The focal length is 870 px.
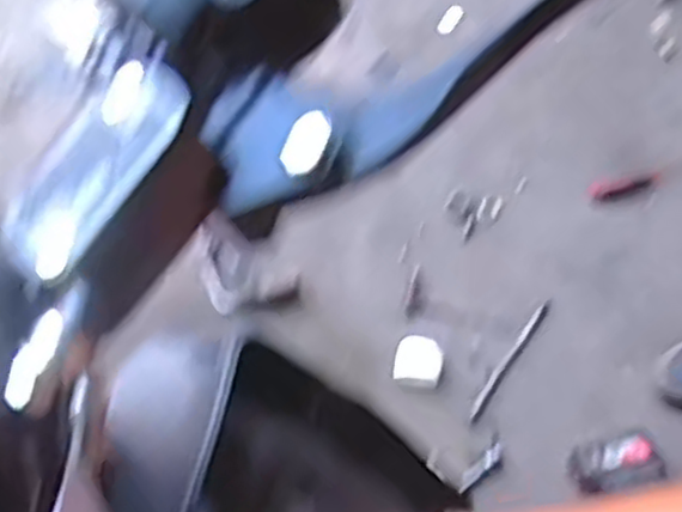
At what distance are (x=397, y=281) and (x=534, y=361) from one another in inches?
9.43

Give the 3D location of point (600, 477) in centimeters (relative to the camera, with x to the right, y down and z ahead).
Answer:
(34.4, 29.6, 117.1)

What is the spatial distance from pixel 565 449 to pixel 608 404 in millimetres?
93

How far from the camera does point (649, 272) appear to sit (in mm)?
1401

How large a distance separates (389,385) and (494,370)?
15.9 centimetres

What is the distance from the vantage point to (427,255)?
55.10 inches

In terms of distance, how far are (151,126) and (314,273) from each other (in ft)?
3.72

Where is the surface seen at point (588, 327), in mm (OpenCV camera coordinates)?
(385, 111, 1373)

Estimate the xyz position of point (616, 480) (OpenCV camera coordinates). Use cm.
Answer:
(36.5, 29.7, 116.6)

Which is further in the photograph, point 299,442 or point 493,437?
point 493,437

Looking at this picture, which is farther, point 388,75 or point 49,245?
point 388,75

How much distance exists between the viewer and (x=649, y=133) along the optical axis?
1.52m

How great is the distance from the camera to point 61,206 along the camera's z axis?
201 mm

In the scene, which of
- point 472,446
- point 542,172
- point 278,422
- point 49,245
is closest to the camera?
point 49,245

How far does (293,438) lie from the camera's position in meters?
0.46

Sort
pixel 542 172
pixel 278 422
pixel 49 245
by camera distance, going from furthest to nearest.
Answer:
1. pixel 542 172
2. pixel 278 422
3. pixel 49 245

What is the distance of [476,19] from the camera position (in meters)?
1.67

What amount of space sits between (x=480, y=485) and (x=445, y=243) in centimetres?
38.8

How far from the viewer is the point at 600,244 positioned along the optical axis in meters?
1.42

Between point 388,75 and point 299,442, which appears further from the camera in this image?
point 388,75

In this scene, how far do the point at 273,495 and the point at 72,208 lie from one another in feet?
0.92

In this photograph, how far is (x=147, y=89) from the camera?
206mm

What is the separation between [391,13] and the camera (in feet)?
5.47
